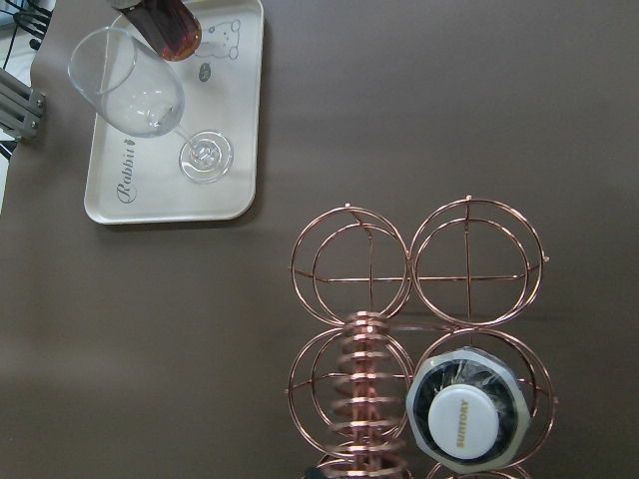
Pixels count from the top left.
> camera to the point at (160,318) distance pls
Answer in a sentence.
As far as I can tell, the point at (160,318) is 51.6 cm from the camera.
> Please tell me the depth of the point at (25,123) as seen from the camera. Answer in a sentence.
Along the camera's viewing axis, the point at (25,123) is 61.2 cm out.
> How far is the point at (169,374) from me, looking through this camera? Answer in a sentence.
The range from the camera to the point at (169,374) is 49.6 cm.
